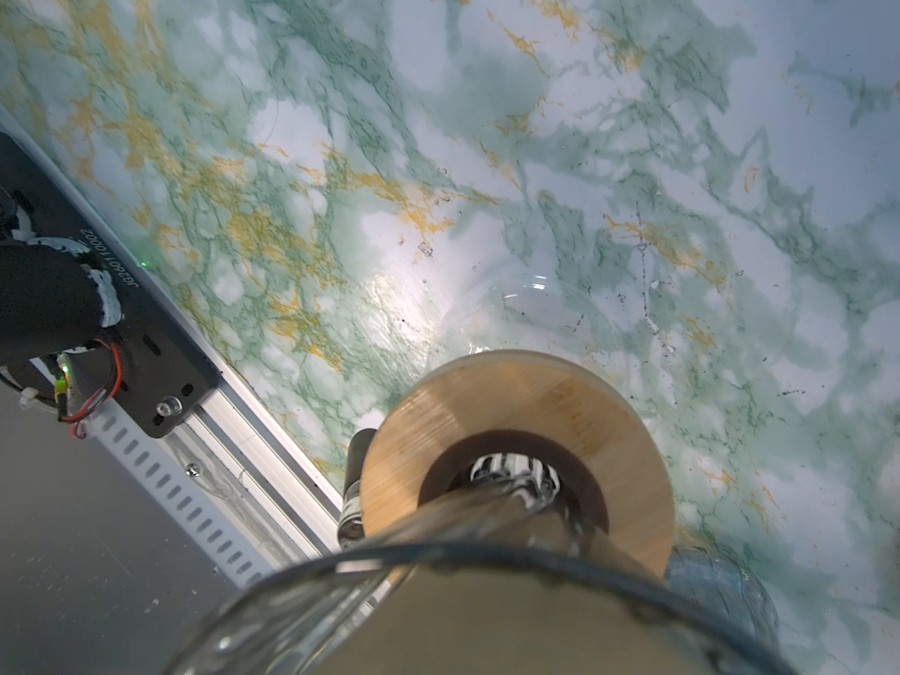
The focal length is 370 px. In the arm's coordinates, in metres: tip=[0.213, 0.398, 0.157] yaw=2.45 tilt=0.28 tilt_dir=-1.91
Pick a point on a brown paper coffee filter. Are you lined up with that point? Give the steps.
Brown paper coffee filter: pixel (514, 631)
Where the gripper would land: (505, 487)
Error right in the image ≈ 0.005 m
Error up in the image ≈ 0.012 m, ignoring height (the point only appears below the landing spot because of the viewpoint)
Image right, in the arm's axes = (cos(yaw), sin(yaw)) = (cos(2.45), sin(2.45)) = (-0.770, 0.638)
Image up, in the arm's axes = (-sin(yaw), cos(yaw)) = (-0.638, -0.770)
Move = error right × image right + error up × image up = 0.005 × (-0.770, 0.638) + 0.012 × (-0.638, -0.770) = (-0.012, -0.006) m
Target = tip + move = (0.213, 0.398) + (-0.012, -0.006) = (0.201, 0.392) m
Length of the move = √((-0.012)² + (-0.006)²) = 0.013 m
Lined up (within 0.02 m)? 0.013 < 0.02, so yes
